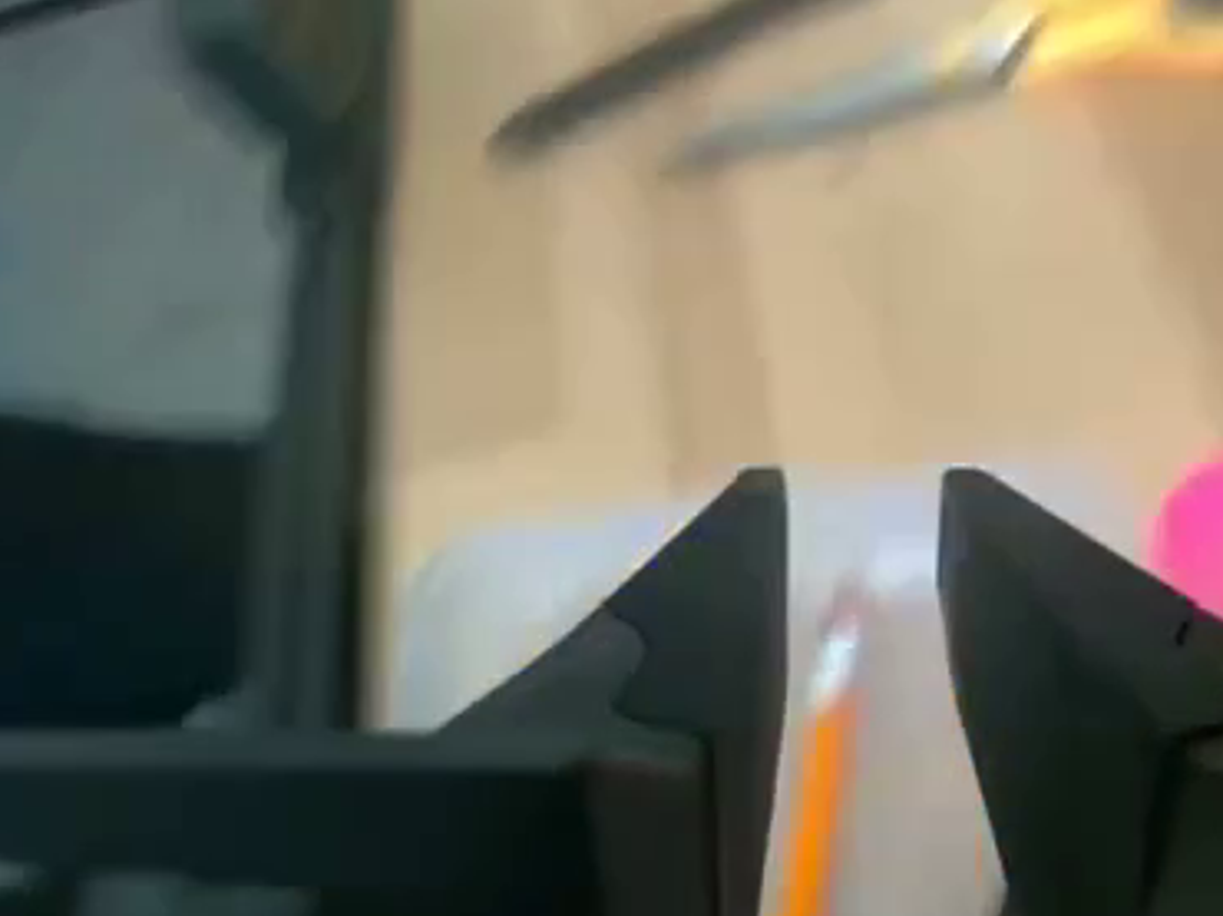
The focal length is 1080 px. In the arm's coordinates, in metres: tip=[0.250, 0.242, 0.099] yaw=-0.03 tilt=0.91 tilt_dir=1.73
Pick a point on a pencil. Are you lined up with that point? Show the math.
Pencil: at (814, 765)
Spot straight below the gripper: (953, 755)
Gap right in the image ≈ -0.026 m
Gap up in the image ≈ -0.001 m
Image right, in the arm's axes = (cos(yaw), sin(yaw)) = (cos(-0.03), sin(-0.03)) = (1.000, -0.030)
Image up, in the arm's axes = (-sin(yaw), cos(yaw)) = (0.030, 1.000)
Move = gap right × image right + gap up × image up = -0.026 × (1.000, -0.030) + (-0.001) × (0.030, 1.000) = (-0.026, 0.000) m
New position = tip + move = (0.250, 0.242) + (-0.026, 0.000) = (0.224, 0.242) m
Length of the move = √((-0.026)² + 0.000²) = 0.026 m
Lined up (within 0.02 m)? 0.026 ≥ 0.02, so no
